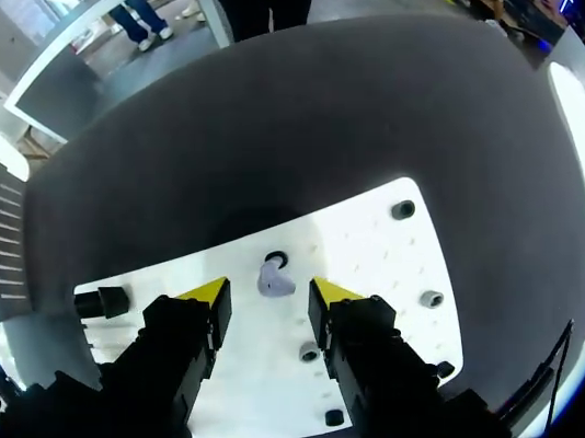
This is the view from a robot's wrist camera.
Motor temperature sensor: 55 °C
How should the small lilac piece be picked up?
Gently, with a light pinch.
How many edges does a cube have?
Twelve edges.
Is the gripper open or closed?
It's open.
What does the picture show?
Two black gripper fingers with yellow tips reach over a white board on a dark table, with a small pale lilac piece and several black and grey cylindrical parts on the board.
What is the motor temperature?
55 °C
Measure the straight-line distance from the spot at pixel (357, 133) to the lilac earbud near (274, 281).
10.8 cm
